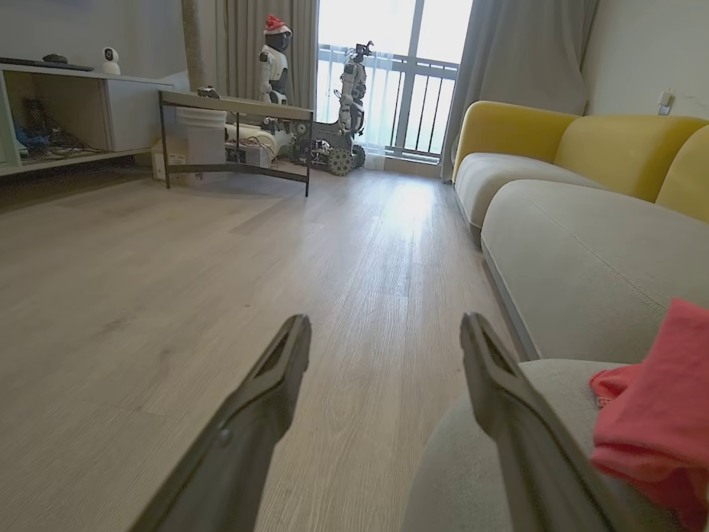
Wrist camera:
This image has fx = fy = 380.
Between pixel (470,267) and pixel (380,188), which is further from where the shot was taken?
(A) pixel (470,267) (B) pixel (380,188)
B
Say whether the seat at pixel (581,273) is located less than 80cm from the camera that shot this.
(A) Yes (B) No
A
How far is pixel (436,512) from where the picture was taken?
(A) 26cm (B) 12cm
A
Is pixel (507,310) further back in the scene than pixel (639,110)?
(A) Yes (B) No
B
depth check: pixel (396,157) beyond pixel (288,268)?
(A) No (B) Yes
B
Estimate the real-world distance between pixel (470,267) and the seat at pixel (581,273).
(A) 81cm (B) 153cm
A
How far would I have to move to get from pixel (396,157) to pixel (507,310) in a straight line?
(A) 291cm (B) 197cm
A
